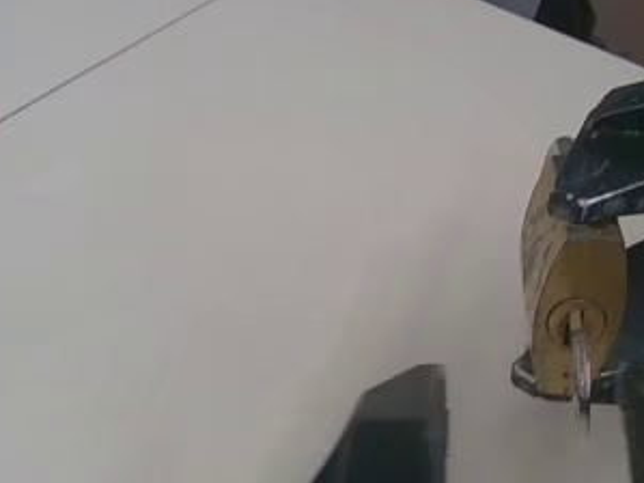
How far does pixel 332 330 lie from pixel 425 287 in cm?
4.9

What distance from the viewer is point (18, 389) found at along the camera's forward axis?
0.875ft

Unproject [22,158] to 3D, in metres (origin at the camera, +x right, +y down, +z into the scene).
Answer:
(-0.116, -0.032, 0.359)

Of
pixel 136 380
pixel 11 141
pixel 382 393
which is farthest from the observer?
pixel 11 141

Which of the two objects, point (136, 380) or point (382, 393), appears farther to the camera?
point (136, 380)

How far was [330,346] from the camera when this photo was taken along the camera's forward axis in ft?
0.991

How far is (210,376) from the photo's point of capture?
0.925 feet

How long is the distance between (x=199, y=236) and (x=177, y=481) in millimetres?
116

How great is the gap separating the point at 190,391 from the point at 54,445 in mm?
43

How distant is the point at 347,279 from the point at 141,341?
0.277 feet

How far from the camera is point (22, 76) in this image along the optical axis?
0.412m

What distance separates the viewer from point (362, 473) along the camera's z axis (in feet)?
0.246

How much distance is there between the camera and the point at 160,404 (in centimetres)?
27.0

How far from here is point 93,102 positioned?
0.405 metres

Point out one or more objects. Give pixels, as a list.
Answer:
- key [578, 371]

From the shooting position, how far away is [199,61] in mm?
456

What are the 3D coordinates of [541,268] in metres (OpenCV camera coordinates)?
(0.032, 0.004, 0.120)

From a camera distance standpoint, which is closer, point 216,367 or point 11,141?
point 216,367
